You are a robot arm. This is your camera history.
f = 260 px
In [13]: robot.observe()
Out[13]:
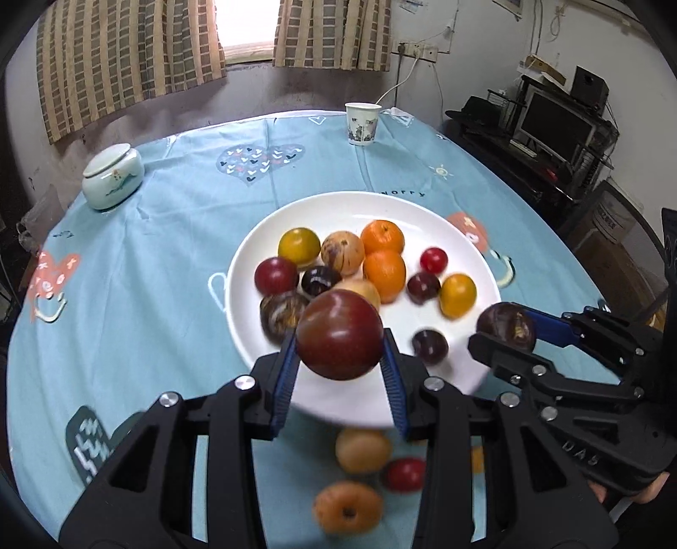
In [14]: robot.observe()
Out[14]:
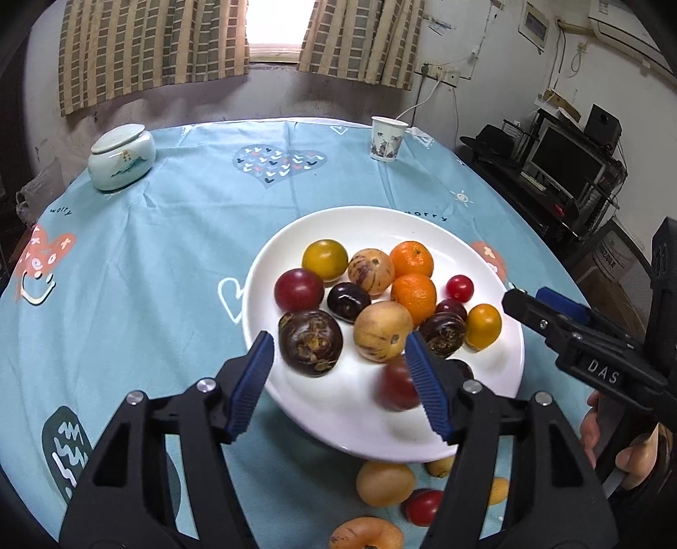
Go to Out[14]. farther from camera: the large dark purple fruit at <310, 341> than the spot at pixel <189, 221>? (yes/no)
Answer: No.
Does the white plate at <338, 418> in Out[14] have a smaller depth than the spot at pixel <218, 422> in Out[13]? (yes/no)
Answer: No.
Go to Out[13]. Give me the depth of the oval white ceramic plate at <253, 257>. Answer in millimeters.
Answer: Approx. 239 mm.
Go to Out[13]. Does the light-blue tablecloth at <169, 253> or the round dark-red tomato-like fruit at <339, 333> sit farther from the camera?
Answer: The light-blue tablecloth.
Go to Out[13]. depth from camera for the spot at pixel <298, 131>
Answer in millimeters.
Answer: Approx. 504 mm.
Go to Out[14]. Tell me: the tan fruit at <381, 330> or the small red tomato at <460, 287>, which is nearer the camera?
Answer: The tan fruit.
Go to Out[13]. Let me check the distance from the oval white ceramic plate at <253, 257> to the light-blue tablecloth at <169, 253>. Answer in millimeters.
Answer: Approx. 128 mm.
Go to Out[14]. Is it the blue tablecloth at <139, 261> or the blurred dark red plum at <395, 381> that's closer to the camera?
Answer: The blurred dark red plum.
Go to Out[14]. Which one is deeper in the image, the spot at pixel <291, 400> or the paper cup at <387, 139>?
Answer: The paper cup at <387, 139>.
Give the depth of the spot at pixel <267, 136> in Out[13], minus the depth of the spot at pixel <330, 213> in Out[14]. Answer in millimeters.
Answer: 210 mm.
